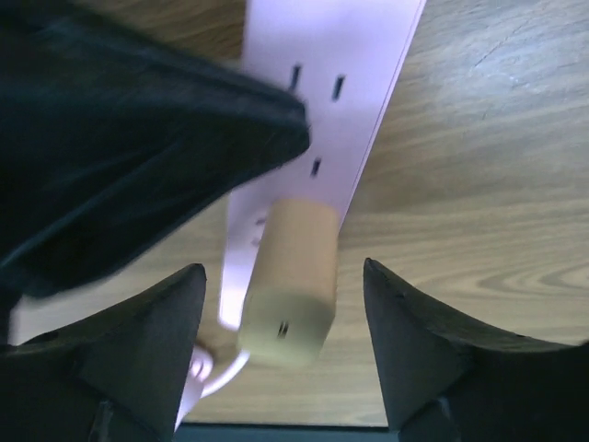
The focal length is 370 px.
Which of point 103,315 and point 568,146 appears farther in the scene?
point 568,146

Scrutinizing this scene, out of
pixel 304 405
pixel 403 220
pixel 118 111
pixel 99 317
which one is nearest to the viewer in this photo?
pixel 118 111

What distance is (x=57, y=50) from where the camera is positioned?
63mm

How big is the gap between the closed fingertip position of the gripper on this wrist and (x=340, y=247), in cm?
4.5

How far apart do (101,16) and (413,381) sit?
0.344 ft

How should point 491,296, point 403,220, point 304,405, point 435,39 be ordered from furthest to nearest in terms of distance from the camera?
1. point 304,405
2. point 491,296
3. point 403,220
4. point 435,39

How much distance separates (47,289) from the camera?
9.0cm

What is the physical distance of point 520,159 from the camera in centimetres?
14.2

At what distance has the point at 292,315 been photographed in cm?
11.7

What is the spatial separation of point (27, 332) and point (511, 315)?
1.087 ft

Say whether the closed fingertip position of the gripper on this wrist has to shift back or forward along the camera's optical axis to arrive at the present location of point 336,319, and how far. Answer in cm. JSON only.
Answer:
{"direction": "forward", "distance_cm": 7.4}

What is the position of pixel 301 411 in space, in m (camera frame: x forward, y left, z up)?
(0.315, -0.004, -0.163)

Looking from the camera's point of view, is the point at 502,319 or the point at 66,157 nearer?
the point at 66,157

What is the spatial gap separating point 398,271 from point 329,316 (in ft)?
0.279

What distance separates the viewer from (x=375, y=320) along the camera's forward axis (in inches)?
4.82

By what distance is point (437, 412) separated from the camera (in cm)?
6.9

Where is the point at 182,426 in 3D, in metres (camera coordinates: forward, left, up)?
(0.372, 0.117, -0.210)

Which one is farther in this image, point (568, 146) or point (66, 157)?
point (568, 146)

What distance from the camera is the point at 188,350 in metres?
0.125

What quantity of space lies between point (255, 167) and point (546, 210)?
13.1cm

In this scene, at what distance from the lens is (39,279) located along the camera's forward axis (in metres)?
0.086

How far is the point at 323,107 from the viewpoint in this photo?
0.417 ft

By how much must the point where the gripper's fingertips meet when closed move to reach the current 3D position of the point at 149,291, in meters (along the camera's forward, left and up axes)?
(-0.037, 0.040, -0.002)

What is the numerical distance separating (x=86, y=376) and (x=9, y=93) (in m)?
0.050

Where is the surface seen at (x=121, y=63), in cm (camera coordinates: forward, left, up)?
(7.1, 3.4, 3.1)

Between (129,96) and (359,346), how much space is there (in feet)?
0.702

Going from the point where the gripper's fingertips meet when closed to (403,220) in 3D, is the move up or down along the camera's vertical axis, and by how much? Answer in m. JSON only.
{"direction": "up", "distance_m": 0.021}
